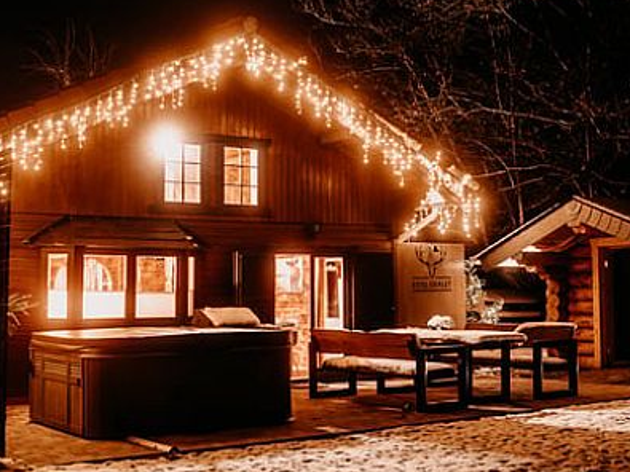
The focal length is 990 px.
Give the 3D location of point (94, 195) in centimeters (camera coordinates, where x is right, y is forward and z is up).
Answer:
(-324, 1471, 60)

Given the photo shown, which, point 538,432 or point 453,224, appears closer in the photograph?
point 538,432

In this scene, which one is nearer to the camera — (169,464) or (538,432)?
(169,464)

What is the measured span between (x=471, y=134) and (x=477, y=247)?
13.8 feet

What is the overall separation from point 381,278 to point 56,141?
19.7 ft

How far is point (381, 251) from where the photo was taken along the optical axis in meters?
17.4

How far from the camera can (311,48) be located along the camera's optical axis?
2694cm

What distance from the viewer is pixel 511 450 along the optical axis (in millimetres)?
9503

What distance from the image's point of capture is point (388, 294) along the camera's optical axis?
56.6 ft

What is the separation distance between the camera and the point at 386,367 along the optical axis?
42.3ft

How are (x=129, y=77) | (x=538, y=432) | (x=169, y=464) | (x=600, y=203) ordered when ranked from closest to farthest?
(x=169, y=464) < (x=538, y=432) < (x=129, y=77) < (x=600, y=203)

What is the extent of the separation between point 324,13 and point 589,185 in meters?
7.88

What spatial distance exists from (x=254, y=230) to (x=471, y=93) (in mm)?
10308

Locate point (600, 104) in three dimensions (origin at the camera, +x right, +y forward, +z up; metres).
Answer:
(6.84, 23.58, 3.15)

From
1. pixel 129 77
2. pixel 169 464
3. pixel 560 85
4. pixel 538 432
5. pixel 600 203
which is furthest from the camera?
pixel 560 85

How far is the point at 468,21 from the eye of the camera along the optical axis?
23.8 m

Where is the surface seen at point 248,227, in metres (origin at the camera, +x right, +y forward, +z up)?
(-1.08, 16.13, 0.15)

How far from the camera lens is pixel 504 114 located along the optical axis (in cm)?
2383

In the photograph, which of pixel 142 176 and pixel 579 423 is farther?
pixel 142 176

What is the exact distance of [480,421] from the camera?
37.9 ft

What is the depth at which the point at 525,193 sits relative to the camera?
2614cm

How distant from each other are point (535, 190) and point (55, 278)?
585 inches

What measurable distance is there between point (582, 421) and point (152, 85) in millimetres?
7821
